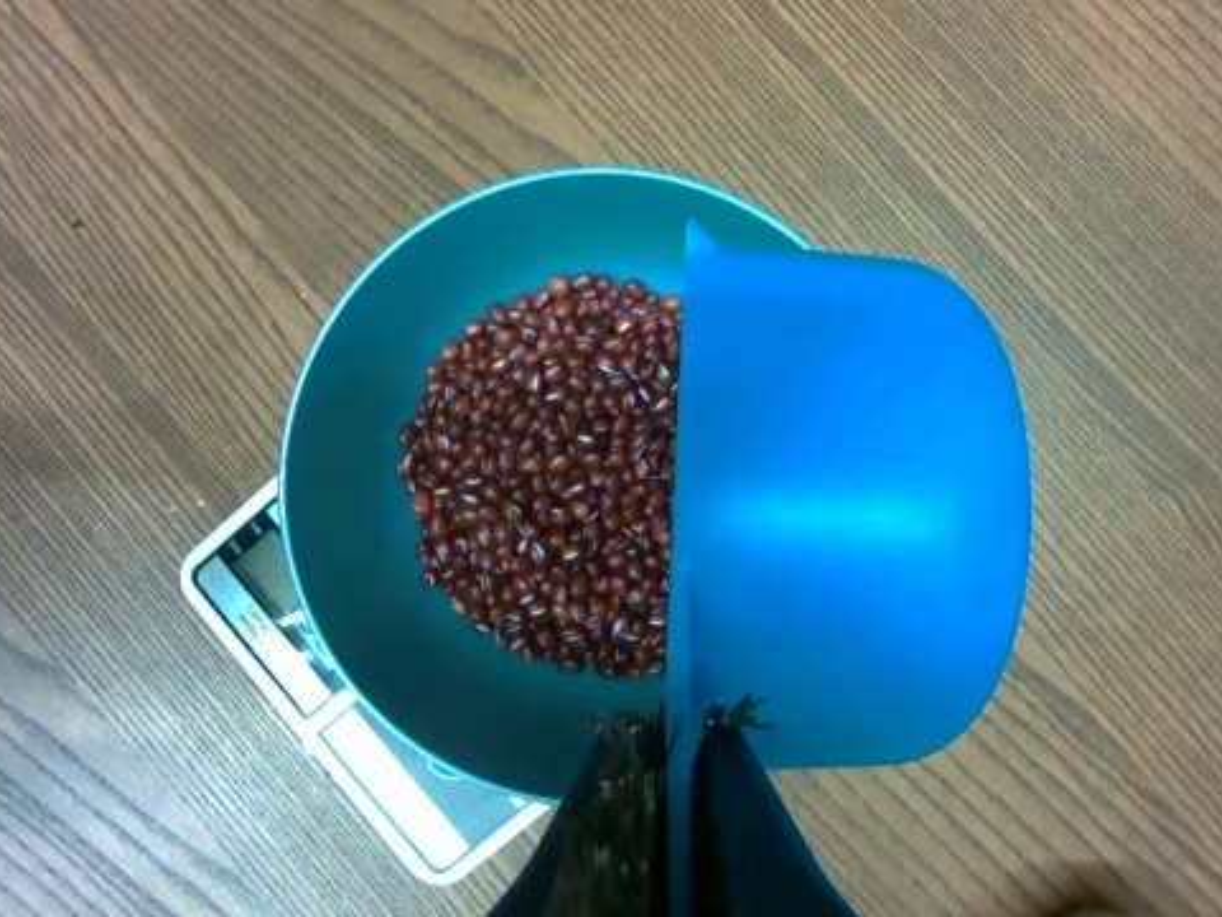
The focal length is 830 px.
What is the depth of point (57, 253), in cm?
31.3
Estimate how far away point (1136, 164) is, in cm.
33.0
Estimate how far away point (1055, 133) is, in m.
0.329
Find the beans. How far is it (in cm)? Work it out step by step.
Position in the image: (546, 472)
Opposite edges: (527, 659), (545, 285)
Apparent size = √((545 - 527)² + (659 - 285)²) = 374 px
Real size ≈ 11.7 cm
Distance from the camera = focal length × real size / apparent size = 830 × 11.7 / 374 = 26.0 cm
